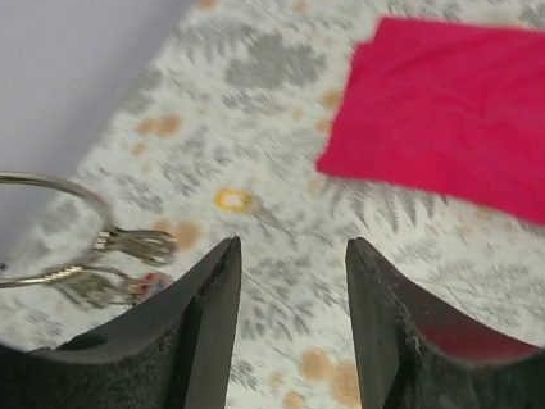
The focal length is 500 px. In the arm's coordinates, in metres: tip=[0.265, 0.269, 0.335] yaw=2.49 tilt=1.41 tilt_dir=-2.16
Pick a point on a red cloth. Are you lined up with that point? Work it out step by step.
Red cloth: at (518, 122)
Spot straight below the gripper: (444, 394)
Offset right in the picture ≈ 0.109 m
Offset up in the picture ≈ 0.241 m
Picture right, in the arm's axes = (cos(yaw), sin(yaw)) = (cos(2.49), sin(2.49)) = (-0.795, 0.606)
Picture up, in the arm's axes = (-sin(yaw), cos(yaw)) = (-0.606, -0.795)
Move = offset right · picture right + offset up · picture up = 0.109 · (-0.795, 0.606) + 0.241 · (-0.606, -0.795) = (-0.233, -0.126) m
Target = tip + move = (0.265, 0.269) + (-0.233, -0.126) = (0.032, 0.143) m
Length of the move = √((-0.233)² + (-0.126)²) = 0.265 m
Lined up (within 0.02 m)? 0.265 ≥ 0.02, so no
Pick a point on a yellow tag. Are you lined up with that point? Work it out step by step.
Yellow tag: at (236, 200)
Spot straight below the gripper: (444, 394)
Offset right in the picture ≈ -0.207 m
Offset up in the picture ≈ 0.223 m
Picture right, in the arm's axes = (cos(yaw), sin(yaw)) = (cos(2.49), sin(2.49)) = (-0.795, 0.606)
Picture up, in the arm's axes = (-sin(yaw), cos(yaw)) = (-0.606, -0.795)
Move = offset right · picture right + offset up · picture up = -0.207 · (-0.795, 0.606) + 0.223 · (-0.606, -0.795) = (0.029, -0.303) m
Target = tip + move = (0.265, 0.269) + (0.029, -0.303) = (0.294, -0.034) m
Length of the move = √(0.029² + (-0.303)²) = 0.304 m
Lined up (within 0.02 m)? 0.304 ≥ 0.02, so no
